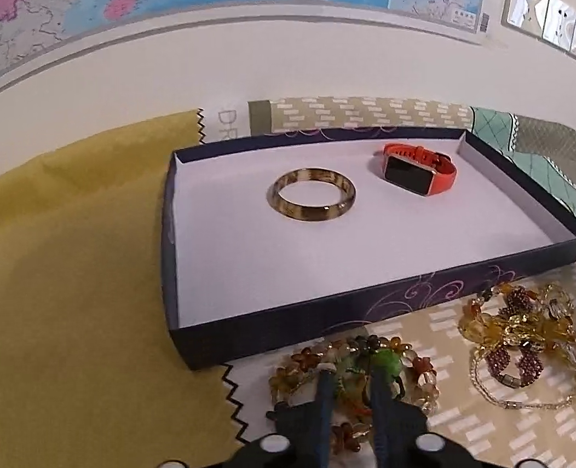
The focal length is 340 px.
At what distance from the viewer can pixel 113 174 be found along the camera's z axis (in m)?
0.314

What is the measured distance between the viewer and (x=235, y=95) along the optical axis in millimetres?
340

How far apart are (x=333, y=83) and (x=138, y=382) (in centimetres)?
34.6

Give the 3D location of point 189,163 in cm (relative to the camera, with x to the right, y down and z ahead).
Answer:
(-8.4, -6.2, 27.5)

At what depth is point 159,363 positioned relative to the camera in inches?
5.88

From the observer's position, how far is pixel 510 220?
24.1 centimetres

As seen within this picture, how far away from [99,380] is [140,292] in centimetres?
6.1

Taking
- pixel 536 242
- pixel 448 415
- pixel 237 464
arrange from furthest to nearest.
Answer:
pixel 536 242 → pixel 448 415 → pixel 237 464

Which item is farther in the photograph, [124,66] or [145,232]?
[124,66]

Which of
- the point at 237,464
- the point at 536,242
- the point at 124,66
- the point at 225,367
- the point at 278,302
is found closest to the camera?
the point at 237,464

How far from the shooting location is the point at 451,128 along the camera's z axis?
0.319 m

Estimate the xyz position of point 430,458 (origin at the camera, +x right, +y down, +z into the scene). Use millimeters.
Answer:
(31, 50, 58)

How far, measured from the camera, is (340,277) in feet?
0.623

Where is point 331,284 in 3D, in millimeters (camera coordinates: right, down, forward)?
(24, 28, 186)

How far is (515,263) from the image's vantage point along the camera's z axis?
169mm

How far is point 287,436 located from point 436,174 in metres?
0.231

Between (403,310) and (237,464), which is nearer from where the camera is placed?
(237,464)

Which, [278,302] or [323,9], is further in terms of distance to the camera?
[323,9]

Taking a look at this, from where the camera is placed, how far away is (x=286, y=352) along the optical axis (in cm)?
15.3

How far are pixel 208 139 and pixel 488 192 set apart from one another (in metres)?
0.279

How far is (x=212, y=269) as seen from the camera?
0.197 metres

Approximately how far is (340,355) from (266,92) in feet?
0.974

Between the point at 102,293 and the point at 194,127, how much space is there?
0.197 m
